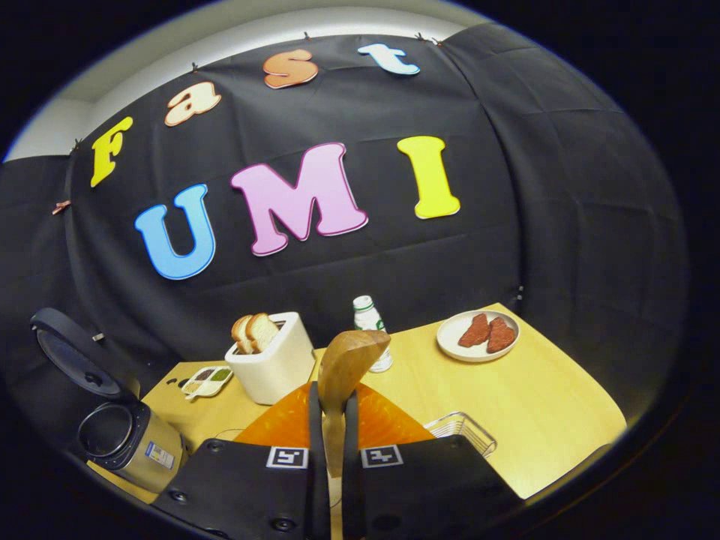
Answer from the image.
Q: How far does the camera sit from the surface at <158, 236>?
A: 58.9 cm
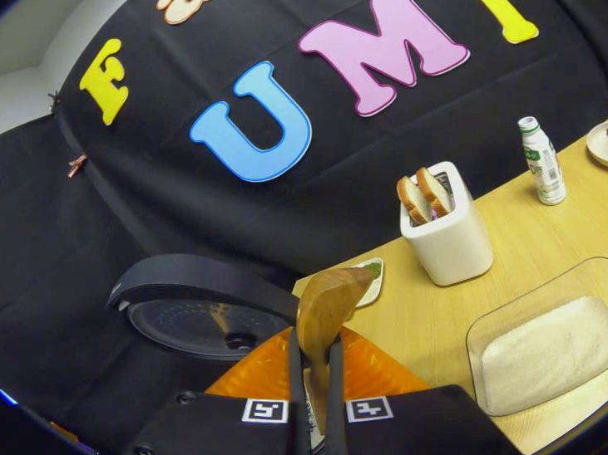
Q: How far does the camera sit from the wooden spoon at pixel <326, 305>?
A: 10.7 cm
